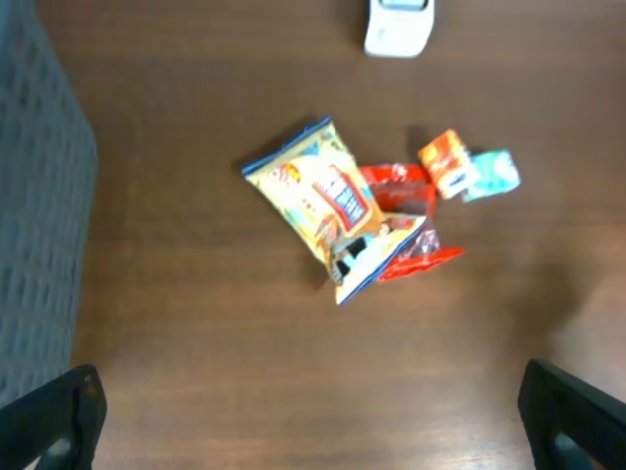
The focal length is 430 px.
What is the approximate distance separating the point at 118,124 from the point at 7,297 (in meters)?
0.32

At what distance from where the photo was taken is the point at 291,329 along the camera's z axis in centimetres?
50.3

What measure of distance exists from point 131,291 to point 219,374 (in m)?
0.14

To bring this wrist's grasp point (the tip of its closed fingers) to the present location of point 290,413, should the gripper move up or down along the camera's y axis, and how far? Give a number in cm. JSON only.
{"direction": "down", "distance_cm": 16.7}

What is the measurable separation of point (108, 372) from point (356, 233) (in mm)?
317

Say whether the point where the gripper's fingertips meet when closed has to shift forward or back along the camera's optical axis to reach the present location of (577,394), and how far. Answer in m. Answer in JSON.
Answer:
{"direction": "back", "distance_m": 0.017}

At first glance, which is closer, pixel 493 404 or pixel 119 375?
pixel 119 375

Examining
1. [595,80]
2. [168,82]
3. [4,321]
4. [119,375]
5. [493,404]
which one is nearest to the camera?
[4,321]

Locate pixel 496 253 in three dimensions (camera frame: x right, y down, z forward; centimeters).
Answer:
(24.3, 2.5, 55.9)

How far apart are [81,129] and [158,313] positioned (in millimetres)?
219

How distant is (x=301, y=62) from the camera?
2.009ft

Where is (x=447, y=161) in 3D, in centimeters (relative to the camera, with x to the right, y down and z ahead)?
(17.4, -9.5, 54.6)

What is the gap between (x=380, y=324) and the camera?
0.52 metres

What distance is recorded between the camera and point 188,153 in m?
0.55

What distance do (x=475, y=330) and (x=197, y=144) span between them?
42.9 cm

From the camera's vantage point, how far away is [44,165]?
358 millimetres

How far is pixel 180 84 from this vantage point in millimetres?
581

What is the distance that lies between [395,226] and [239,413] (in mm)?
270

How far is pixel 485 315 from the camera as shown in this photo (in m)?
0.53

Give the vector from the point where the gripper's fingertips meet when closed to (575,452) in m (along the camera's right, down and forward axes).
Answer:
(0.049, 0.006, -0.018)

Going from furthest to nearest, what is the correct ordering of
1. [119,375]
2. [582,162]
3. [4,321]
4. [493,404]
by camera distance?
[582,162], [493,404], [119,375], [4,321]

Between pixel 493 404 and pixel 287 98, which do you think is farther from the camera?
pixel 287 98

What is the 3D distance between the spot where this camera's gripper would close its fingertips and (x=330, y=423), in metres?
0.42

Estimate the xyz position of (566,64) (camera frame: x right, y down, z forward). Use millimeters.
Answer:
(404, -271, 666)

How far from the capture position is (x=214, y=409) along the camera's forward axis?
1.540 ft

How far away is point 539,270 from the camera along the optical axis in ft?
1.83

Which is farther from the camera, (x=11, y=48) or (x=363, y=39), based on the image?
(x=363, y=39)
